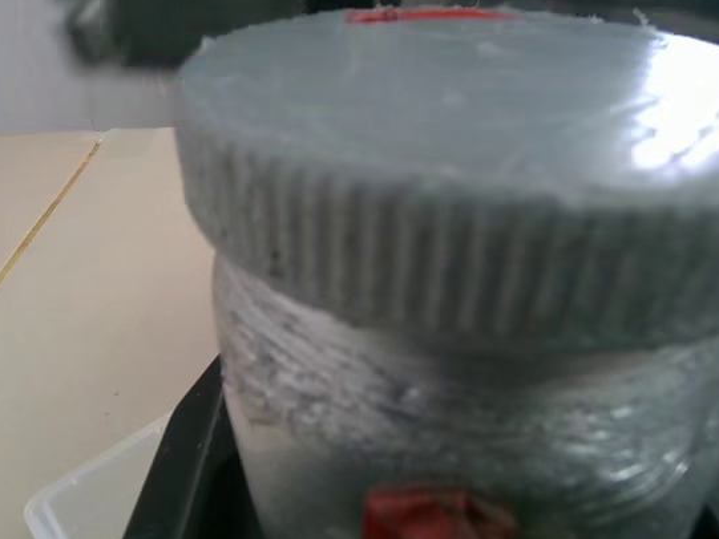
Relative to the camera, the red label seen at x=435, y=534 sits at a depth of 5.5 cm.
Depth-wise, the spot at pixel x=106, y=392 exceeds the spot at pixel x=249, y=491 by 21.0 cm.
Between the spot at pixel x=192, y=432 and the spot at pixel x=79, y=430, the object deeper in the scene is the spot at pixel x=79, y=430.
